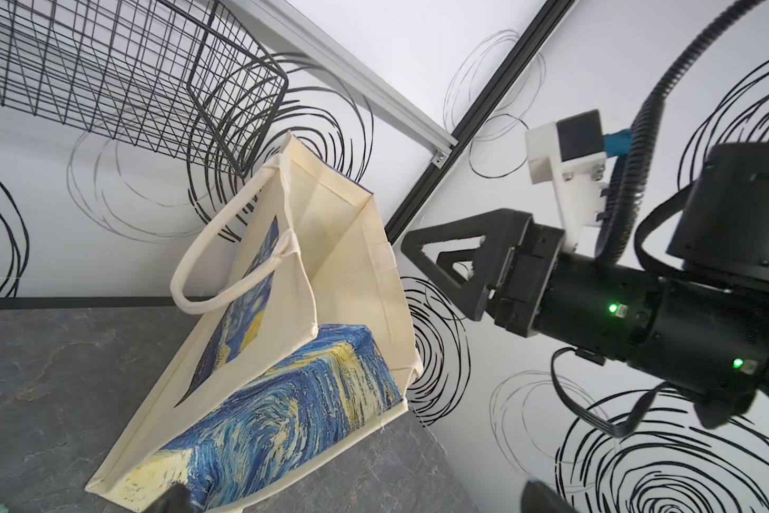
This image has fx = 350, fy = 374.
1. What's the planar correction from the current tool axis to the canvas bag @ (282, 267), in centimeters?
6.1 to the left, 3.1 down
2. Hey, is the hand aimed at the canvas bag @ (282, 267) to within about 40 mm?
nope
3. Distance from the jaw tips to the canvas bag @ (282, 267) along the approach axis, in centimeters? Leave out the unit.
21.1
